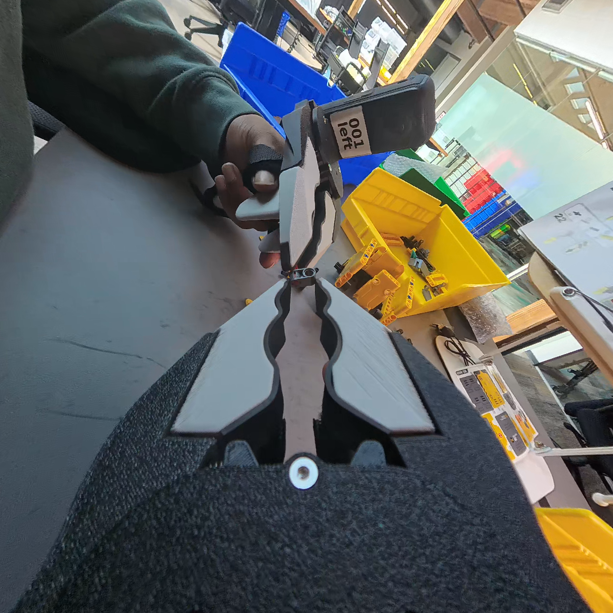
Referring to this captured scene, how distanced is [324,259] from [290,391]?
0.200 metres

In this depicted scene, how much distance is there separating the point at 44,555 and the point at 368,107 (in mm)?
317

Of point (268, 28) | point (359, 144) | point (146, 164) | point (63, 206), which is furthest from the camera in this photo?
point (268, 28)

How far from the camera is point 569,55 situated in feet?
11.395

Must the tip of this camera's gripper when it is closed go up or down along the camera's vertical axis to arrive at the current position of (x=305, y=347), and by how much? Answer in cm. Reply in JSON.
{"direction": "down", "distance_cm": 5.4}

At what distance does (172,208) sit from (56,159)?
3.38 inches

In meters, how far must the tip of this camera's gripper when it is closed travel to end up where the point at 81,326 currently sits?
0.138

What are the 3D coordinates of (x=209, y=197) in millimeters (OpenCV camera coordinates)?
(-98, -110, 259)

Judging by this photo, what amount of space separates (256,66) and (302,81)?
11.7 cm

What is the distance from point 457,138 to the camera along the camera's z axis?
473.3cm

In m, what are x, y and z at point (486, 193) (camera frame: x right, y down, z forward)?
(3.053, -1.910, 4.365)

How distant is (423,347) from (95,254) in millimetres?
391

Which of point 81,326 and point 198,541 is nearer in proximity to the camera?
point 198,541

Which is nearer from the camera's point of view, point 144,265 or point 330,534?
point 330,534

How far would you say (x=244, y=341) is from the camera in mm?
90

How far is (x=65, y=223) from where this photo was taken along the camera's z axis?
0.597 feet

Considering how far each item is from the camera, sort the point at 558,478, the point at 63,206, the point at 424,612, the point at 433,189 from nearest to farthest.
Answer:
the point at 424,612 → the point at 63,206 → the point at 558,478 → the point at 433,189

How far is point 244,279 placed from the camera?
9.87 inches

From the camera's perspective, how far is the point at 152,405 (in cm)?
6.9

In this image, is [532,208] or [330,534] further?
[532,208]

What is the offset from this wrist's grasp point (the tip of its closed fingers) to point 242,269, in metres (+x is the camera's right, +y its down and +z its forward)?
(-0.064, -0.022, 0.103)

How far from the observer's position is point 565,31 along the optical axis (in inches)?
136.25

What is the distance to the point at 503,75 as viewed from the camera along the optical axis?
4328mm

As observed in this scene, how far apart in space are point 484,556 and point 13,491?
17.3 cm

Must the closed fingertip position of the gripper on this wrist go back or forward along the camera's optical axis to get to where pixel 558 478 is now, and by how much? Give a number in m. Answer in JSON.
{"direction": "forward", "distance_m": 0.245}

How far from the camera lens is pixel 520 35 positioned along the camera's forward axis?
3.978 m

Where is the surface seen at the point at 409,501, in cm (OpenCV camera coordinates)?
(1.9, 3.6, 4.8)
